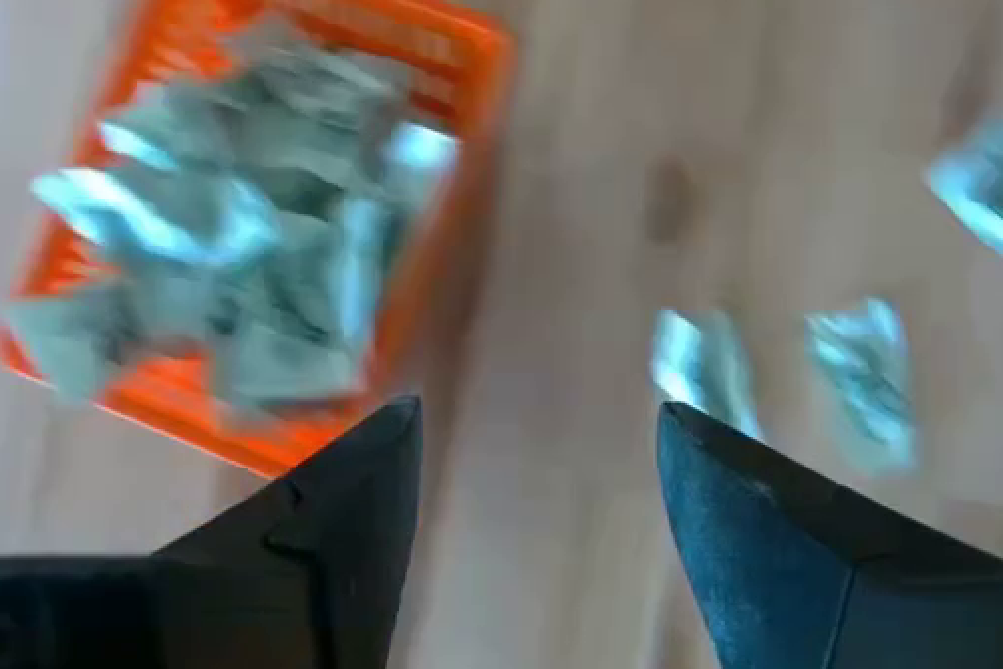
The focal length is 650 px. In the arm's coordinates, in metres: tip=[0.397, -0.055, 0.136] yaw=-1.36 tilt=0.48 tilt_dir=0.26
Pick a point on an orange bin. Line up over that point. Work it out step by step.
Orange bin: at (360, 12)
Going straight down, the gripper lands at: (530, 419)
Gap right in the picture ~ -0.054 m
Gap up in the picture ~ 0.133 m
Picture right, in the arm's axes = (cos(yaw), sin(yaw)) = (cos(-1.36), sin(-1.36)) = (0.209, -0.978)
Picture up, in the arm's axes = (-sin(yaw), cos(yaw)) = (0.978, 0.209)
Move = gap right * picture right + gap up * picture up = -0.054 * (0.209, -0.978) + 0.133 * (0.978, 0.209) = (0.119, 0.081) m
New position = tip + move = (0.397, -0.055) + (0.119, 0.081) = (0.516, 0.026) m
Distance to move = sqrt(0.119**2 + 0.081**2) = 0.144 m
Lined up already (within 0.02 m)? 0.144 >= 0.02, so no
